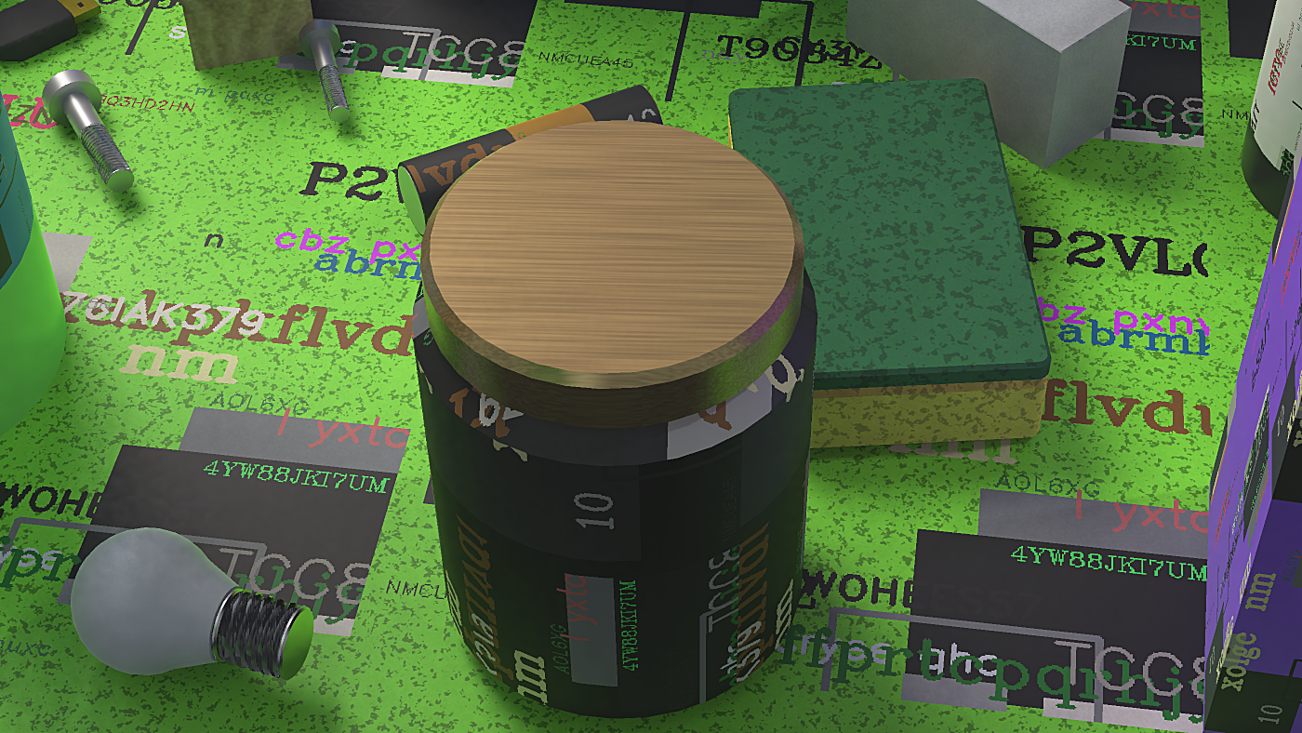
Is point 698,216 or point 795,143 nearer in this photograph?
point 698,216

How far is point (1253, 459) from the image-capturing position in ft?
1.515

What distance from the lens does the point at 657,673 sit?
1.556ft

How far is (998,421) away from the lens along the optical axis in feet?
1.767

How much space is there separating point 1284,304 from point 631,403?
0.134 m

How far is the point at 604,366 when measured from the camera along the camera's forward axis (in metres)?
0.414

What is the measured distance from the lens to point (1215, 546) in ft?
1.665

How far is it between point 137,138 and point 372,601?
0.591ft

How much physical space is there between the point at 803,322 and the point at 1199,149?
8.50 inches

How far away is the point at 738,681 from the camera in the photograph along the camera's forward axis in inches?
19.29

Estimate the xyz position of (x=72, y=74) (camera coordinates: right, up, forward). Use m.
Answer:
(-0.160, 0.081, 0.622)

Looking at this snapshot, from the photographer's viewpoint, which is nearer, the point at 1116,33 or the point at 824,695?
the point at 824,695

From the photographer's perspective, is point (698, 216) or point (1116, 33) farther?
point (1116, 33)

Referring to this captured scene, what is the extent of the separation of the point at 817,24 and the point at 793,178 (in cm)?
10.2

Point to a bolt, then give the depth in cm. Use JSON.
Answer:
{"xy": [80, 113], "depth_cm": 61.6}

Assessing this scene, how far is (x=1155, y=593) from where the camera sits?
513 millimetres

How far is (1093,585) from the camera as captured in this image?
0.515 metres

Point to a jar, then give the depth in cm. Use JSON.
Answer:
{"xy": [617, 414], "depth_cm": 41.8}

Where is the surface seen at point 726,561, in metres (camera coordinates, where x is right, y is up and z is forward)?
(0.015, -0.039, 0.456)
